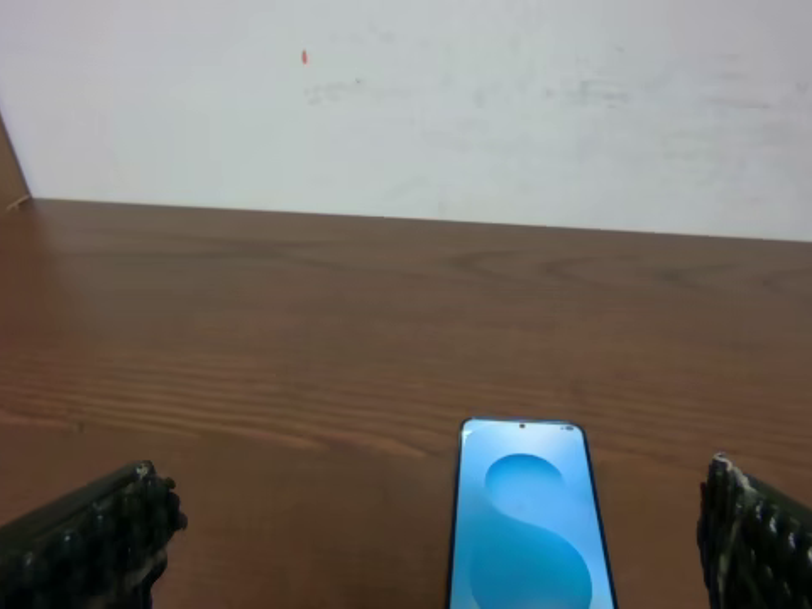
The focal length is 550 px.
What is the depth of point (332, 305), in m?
0.459
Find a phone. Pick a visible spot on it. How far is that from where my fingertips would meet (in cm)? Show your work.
Where the fingertips would meet: at (437, 499), depth ~ 9.5 cm
Phone: at (530, 547), depth ~ 26.2 cm
Ahead = object depth - fingertip depth = 26.2 - 9.5 = 16.7 cm
Right of the fingertips ~ 4.3 cm
Down from the fingertips ~ 8.2 cm
Straight-line distance = sqrt(ahead**2 + right**2 + down**2) = sqrt(16.7**2 + 4.3**2 + 8.2**2) = 19.1 cm
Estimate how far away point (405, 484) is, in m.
0.303
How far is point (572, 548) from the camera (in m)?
0.261
